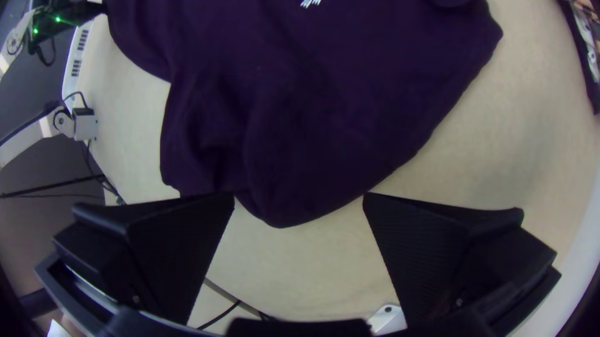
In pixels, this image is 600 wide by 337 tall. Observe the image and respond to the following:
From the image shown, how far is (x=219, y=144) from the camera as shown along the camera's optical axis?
6.70 inches

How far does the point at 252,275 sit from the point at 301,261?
7.0cm

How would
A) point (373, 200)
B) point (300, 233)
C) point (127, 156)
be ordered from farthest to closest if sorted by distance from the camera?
point (127, 156), point (300, 233), point (373, 200)

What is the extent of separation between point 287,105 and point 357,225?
116 millimetres

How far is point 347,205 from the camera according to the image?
17.2 centimetres

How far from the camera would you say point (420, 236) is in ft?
0.20

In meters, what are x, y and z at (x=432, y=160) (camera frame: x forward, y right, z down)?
(0.148, 0.106, 0.014)

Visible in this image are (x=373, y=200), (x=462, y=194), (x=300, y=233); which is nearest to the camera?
(x=373, y=200)

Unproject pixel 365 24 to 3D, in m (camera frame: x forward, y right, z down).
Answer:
(0.145, 0.051, -0.093)

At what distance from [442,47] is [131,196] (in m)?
0.46

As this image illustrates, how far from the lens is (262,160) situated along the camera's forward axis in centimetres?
15.7

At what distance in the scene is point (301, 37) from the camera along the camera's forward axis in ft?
0.53

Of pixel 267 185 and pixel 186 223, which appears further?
pixel 267 185

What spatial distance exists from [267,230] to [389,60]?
0.18 m

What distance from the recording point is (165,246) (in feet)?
0.17

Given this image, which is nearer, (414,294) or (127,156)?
(414,294)

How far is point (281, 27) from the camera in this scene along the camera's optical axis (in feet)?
0.54

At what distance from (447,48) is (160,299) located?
217mm

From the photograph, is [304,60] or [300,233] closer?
[304,60]

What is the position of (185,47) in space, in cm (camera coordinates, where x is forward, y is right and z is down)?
(19.4, -12.6, -10.5)

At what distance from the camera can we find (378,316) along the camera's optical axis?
168mm

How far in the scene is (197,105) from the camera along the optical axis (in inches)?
6.61

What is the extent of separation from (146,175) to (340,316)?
0.32 m
